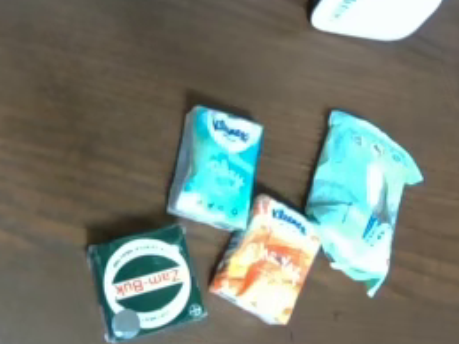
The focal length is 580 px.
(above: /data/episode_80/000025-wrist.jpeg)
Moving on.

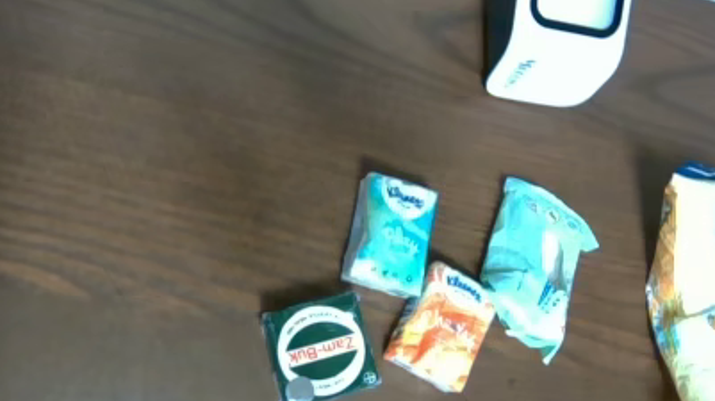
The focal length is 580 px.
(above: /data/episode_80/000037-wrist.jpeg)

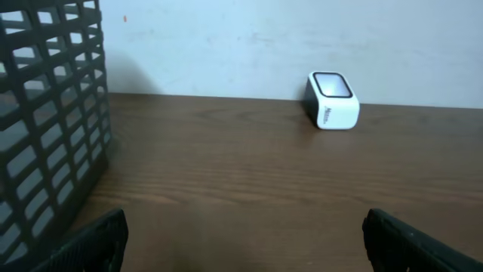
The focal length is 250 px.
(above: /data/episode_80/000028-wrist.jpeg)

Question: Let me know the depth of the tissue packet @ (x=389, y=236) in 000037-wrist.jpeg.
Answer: 377 millimeters

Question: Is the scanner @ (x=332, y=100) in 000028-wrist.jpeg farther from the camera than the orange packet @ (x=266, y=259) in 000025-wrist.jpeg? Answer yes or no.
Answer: Yes

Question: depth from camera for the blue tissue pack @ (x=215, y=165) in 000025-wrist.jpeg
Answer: 377 millimeters

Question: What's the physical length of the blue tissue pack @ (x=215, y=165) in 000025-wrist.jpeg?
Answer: 77 millimeters

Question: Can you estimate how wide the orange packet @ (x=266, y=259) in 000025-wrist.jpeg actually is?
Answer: 55 millimeters

